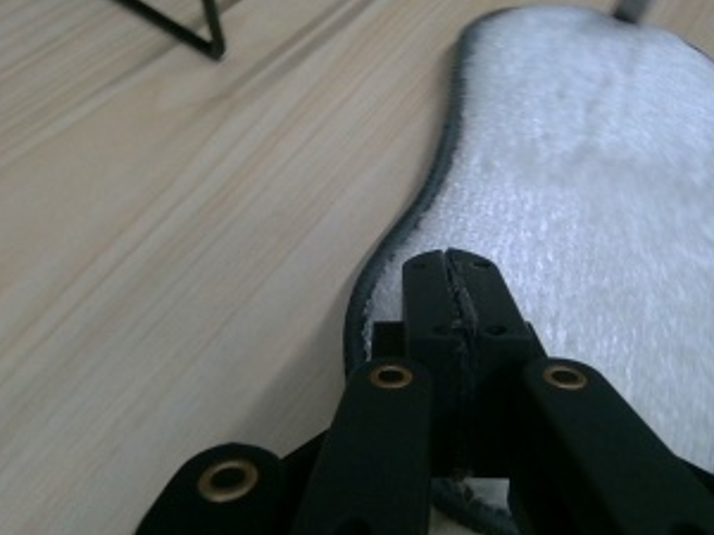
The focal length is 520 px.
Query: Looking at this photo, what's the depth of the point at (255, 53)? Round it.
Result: 0.17m.
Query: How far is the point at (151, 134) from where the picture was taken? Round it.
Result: 0.15m.
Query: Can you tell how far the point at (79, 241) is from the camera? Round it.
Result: 0.14m.
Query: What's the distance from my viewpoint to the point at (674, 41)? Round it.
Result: 0.18m.
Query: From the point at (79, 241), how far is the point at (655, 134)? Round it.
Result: 0.17m.
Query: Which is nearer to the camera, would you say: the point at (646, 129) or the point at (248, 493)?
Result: The point at (248, 493).
